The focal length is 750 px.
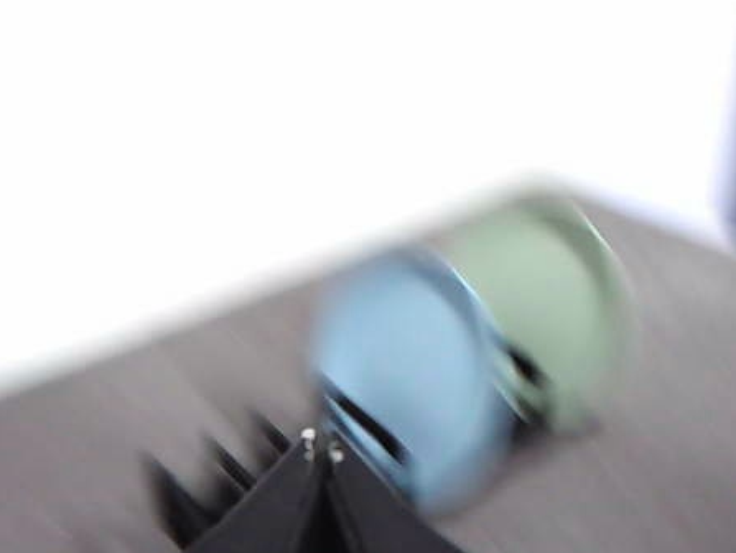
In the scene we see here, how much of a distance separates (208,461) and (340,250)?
399 millimetres

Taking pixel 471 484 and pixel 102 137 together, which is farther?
pixel 102 137

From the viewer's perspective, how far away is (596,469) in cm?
67.7

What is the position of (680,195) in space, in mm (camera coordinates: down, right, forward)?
(-148, 572, 1424)

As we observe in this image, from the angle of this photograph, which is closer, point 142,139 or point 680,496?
point 680,496

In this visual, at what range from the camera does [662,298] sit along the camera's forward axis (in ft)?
3.018

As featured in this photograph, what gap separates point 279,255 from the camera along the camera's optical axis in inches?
37.40

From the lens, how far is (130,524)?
0.617 metres

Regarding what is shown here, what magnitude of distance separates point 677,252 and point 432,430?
55.8 cm

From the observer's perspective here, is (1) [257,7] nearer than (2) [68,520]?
No

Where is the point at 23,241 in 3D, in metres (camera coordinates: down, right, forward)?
(-0.036, -0.347, 0.739)

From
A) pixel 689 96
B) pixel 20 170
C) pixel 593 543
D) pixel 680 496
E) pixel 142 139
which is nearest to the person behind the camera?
pixel 593 543

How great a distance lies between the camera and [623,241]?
1.046 metres

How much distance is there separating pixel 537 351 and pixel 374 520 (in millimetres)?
637

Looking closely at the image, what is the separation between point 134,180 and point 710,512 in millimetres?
629

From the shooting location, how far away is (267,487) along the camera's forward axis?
10.5 centimetres

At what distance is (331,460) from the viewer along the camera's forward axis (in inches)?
4.59

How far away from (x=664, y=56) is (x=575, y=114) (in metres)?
0.204

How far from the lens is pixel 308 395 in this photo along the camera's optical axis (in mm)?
770

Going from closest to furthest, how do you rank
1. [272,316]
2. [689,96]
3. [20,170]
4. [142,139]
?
[20,170] < [142,139] < [272,316] < [689,96]

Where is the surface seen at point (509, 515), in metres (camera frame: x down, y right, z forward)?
(0.202, 0.119, 0.631)

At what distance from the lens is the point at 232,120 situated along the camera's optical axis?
831 mm

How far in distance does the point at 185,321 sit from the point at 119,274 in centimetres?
11.0
